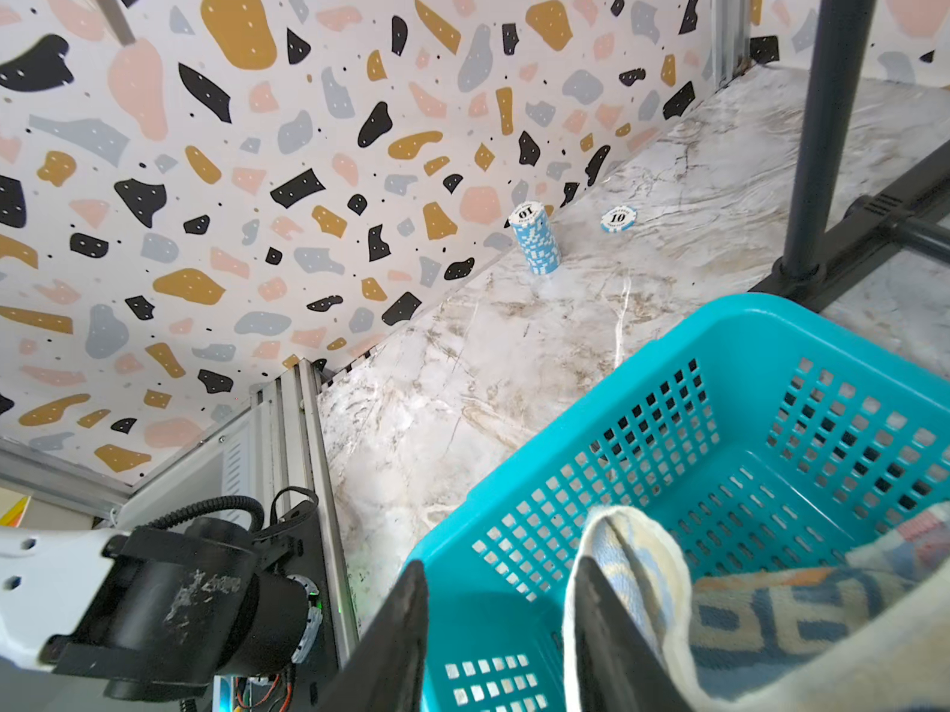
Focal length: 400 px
Please report the distance between the fingertips and the teal basket at pixel (743, 341). In meters, please. 0.204 m
Would moving the gripper 0.02 m in its pointing direction leave it still before the striped towel at pixel (805, 621)? Yes
Determine if the striped towel at pixel (805, 621) is positioned left of the end effector. No
